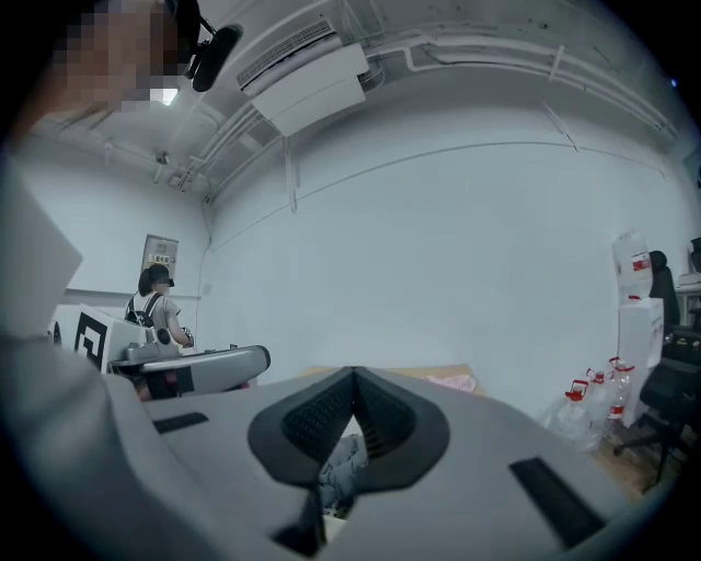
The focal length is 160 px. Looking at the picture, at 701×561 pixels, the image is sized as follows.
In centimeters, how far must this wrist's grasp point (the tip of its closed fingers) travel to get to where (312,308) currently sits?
115.7

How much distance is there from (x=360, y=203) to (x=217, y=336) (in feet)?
7.73

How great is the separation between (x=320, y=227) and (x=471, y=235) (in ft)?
3.49

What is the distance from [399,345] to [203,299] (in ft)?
9.03

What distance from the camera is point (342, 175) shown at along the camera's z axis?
1229 millimetres

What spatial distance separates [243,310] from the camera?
1.56 m

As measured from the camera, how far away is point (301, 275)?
1286 mm

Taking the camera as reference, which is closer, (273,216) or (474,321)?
(474,321)

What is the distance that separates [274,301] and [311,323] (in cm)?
44.3

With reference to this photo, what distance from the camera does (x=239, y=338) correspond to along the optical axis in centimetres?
156.4

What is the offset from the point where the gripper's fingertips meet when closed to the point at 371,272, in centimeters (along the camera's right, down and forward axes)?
(12.9, -12.7, 96.3)

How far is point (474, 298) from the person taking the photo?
0.82 metres

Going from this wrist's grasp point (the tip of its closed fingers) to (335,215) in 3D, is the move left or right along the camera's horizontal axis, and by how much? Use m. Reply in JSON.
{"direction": "left", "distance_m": 0.128}

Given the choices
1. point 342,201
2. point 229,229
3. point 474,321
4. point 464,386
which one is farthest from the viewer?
point 229,229

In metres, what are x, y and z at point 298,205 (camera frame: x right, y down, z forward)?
(-0.497, -0.711, 1.378)

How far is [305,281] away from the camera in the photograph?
1.27m

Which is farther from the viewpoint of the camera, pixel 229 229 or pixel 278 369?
pixel 229 229

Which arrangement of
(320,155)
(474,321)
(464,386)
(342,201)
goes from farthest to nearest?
(320,155) > (342,201) > (474,321) > (464,386)

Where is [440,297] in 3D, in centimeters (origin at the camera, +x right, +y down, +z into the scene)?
(50.9, 8.0, 89.4)

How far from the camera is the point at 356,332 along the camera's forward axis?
1067 millimetres

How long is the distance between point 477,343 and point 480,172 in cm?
110.8

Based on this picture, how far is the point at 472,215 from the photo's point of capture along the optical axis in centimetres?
85.2

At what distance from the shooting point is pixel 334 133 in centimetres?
133.8

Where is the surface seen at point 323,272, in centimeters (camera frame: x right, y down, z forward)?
(-21.9, -8.4, 120.9)

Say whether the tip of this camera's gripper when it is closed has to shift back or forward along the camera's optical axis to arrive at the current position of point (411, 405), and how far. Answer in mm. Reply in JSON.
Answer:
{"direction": "back", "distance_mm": 40}

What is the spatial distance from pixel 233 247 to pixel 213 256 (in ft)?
2.05
